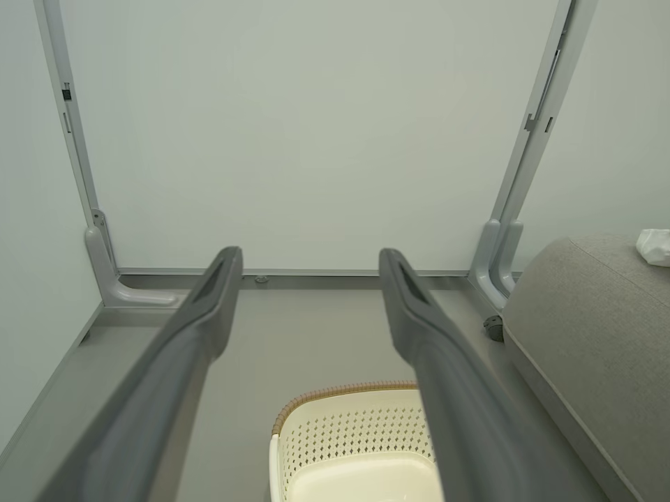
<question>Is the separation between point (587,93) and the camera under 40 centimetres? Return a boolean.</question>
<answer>False</answer>
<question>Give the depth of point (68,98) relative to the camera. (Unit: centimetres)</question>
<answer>57.6 centimetres or so.</answer>
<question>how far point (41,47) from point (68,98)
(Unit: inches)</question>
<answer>It comes to 5.9 inches.</answer>
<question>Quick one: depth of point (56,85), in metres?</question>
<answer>Around 0.488 metres.</answer>
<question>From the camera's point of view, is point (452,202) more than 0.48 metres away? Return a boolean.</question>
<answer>True</answer>
